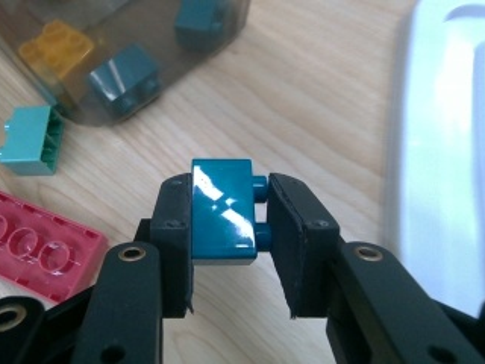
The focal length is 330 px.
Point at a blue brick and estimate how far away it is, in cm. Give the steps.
Location: (125, 82)
Opposite edges: (102, 99), (153, 62)
Size in pixels = √((153 - 102)² + (99 - 62)²) = 63 px
True size ≈ 3.0 cm
Distance from the camera = focal length · true size / size in pixels = 330 · 3.0 / 63 = 15.7 cm
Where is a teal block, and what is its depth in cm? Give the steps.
Location: (29, 152)
Opposite edges: (23, 175), (37, 107)
Size in pixels = √((37 - 23)² + (175 - 107)²) = 69 px
True size ≈ 3.4 cm
Distance from the camera = focal length · true size / size in pixels = 330 · 3.4 / 69 = 16.3 cm
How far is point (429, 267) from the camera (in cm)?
12.6
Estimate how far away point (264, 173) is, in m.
0.16
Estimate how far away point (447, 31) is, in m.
0.18
